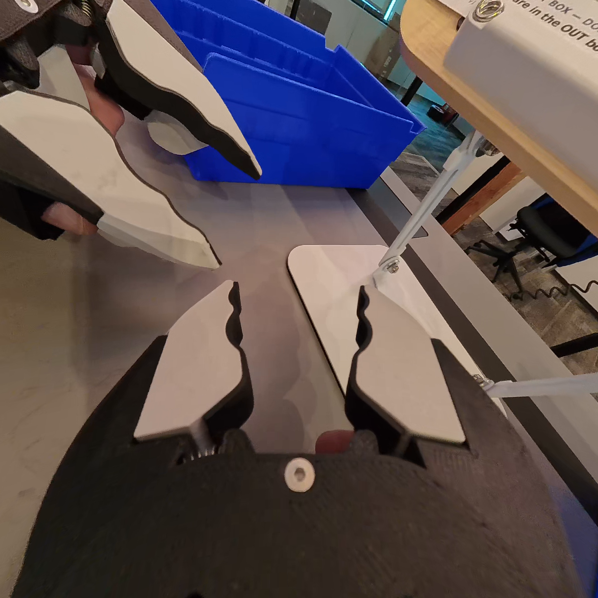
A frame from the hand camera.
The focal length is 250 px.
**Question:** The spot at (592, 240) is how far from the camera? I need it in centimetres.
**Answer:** 200.9

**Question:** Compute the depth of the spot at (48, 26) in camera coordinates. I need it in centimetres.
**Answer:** 9.4

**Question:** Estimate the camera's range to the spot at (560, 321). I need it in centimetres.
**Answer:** 255.8

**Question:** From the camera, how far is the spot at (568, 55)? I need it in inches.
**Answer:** 3.6

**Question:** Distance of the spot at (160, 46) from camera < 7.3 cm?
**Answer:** Nope

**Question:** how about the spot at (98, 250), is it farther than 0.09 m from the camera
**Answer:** Yep

